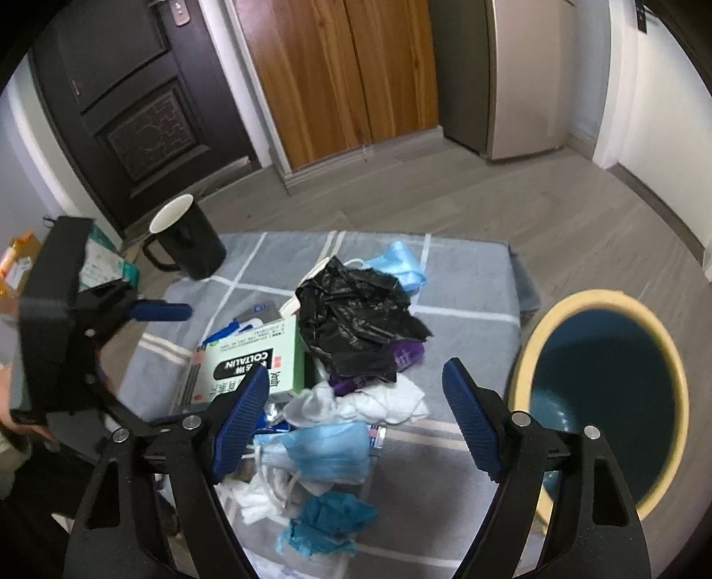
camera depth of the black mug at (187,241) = 12.9 in
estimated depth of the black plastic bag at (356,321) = 8.2 in
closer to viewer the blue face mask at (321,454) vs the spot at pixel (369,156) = the blue face mask at (321,454)
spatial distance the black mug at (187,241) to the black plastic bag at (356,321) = 11.0 in
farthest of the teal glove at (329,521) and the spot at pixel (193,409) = the spot at pixel (193,409)
